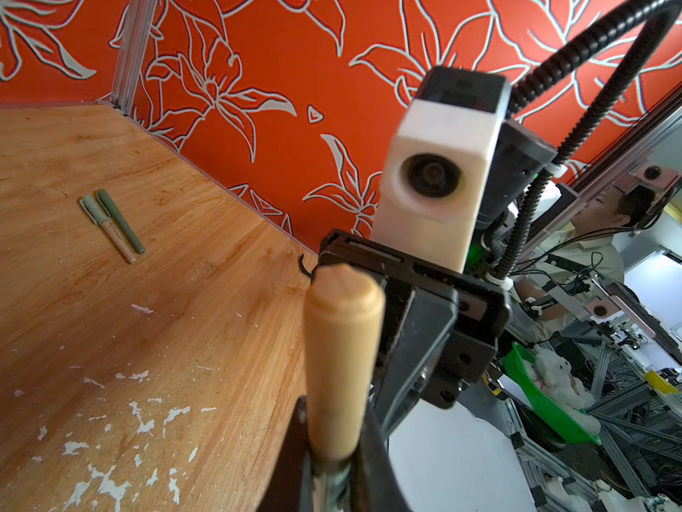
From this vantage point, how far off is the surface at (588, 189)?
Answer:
63.0 centimetres
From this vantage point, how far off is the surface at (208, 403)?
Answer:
35.6 centimetres
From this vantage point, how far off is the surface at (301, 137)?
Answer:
69.8 centimetres
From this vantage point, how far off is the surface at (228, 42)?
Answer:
62.4 centimetres
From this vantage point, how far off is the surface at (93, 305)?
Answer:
34.5 centimetres
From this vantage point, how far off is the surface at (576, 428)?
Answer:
111.9 centimetres
